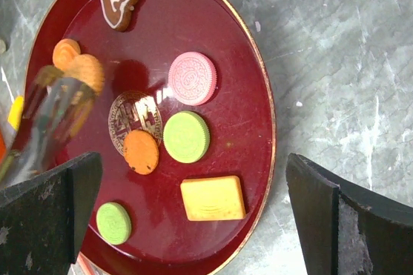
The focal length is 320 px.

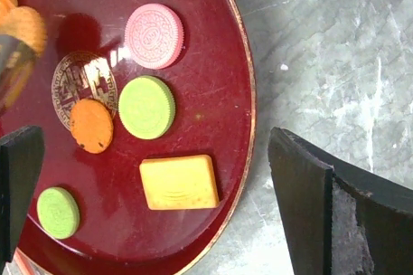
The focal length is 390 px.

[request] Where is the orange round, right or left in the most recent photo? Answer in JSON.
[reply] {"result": "left"}
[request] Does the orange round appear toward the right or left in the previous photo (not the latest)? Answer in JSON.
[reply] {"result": "left"}
